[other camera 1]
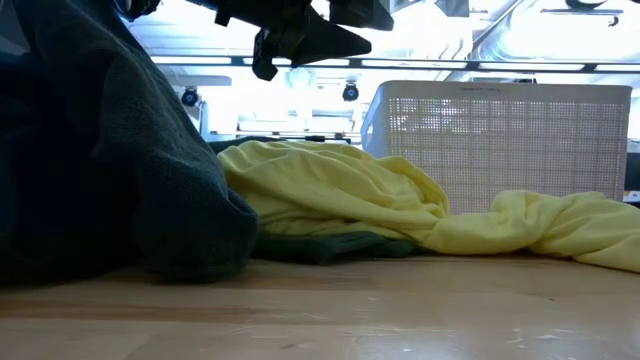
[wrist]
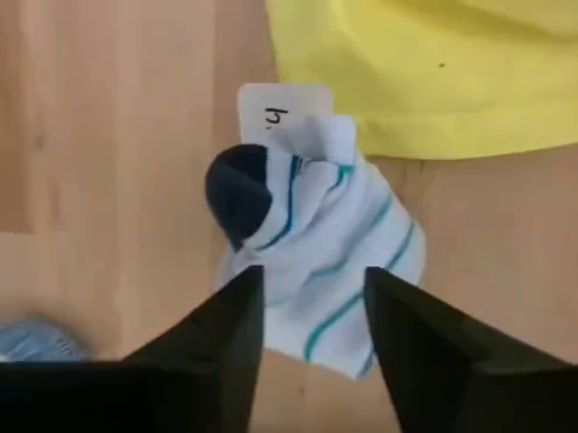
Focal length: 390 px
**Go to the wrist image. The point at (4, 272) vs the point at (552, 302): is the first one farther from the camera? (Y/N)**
Y.

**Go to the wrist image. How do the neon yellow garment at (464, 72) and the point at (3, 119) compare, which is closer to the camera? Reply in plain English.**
The nearer to the camera, of the neon yellow garment at (464, 72) and the point at (3, 119), is the neon yellow garment at (464, 72).

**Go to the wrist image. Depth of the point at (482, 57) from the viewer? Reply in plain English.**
The camera's distance to the point at (482, 57) comes out to 5.4 in.

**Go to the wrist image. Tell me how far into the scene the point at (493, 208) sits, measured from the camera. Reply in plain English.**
The distance from the camera to the point at (493, 208) is 6.2 in.

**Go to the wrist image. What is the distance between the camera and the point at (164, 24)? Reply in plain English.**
The z-distance from the camera to the point at (164, 24) is 6.3 in.

